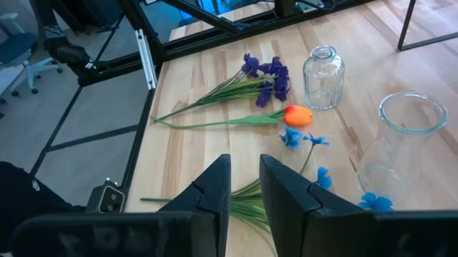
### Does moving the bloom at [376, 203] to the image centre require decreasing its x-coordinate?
yes

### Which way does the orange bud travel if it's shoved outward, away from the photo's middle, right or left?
right

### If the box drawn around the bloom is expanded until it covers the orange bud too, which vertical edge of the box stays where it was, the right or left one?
right

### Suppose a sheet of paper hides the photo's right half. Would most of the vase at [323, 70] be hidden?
yes

